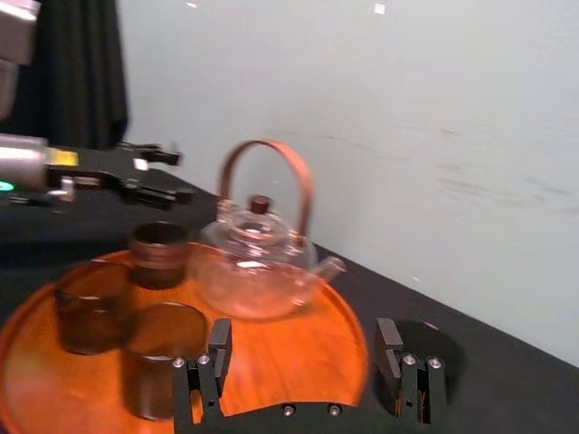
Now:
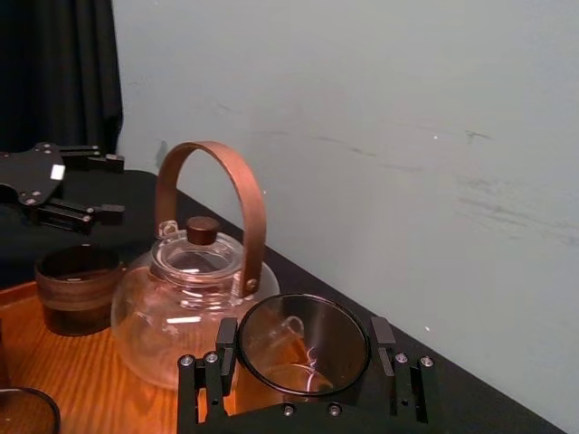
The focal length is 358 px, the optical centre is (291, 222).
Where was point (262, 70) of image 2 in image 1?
[275, 80]
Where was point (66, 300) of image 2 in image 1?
[156, 260]
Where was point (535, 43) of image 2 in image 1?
[487, 70]
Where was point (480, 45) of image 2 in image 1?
[450, 69]
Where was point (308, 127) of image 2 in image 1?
[316, 128]
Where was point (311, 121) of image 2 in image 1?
[319, 123]
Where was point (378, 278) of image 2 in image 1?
[377, 245]
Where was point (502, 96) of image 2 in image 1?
[466, 105]
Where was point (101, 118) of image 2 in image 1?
[110, 121]
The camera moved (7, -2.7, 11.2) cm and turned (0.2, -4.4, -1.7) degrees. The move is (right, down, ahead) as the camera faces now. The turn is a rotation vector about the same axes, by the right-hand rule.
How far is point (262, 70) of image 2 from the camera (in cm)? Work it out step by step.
Match in image 1: (275, 80)
Lens distortion: small
Corrected for the turn = (275, 80) rotated by (-0.2, 4.4, 1.7) degrees = (307, 81)
Parallax in x = 307 - 262 = 45 px
Pixels from centre = 307 - 291 = 16 px
Depth = (focal length * move right - pixels from centre * move ahead) / parallax = (358 * 7 - 16 * 11.2) / 45 = (2506 - 179.2) / 45 = 2326.8 / 45 = 51.7 cm
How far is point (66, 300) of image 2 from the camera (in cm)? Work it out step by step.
Match in image 1: (156, 260)
Lens distortion: small
Corrected for the turn = (156, 260) rotated by (-0.2, 4.4, 1.7) degrees = (185, 257)
Parallax in x = 185 - 66 = 119 px
Pixels from centre = 185 - 291 = -106 px
Depth = (focal length * move right - pixels from centre * move ahead) / parallax = (358 * 7 - (-106) * 11.2) / 119 = (2506 - (-1187.2)) / 119 = 3693.2 / 119 = 31.0 cm
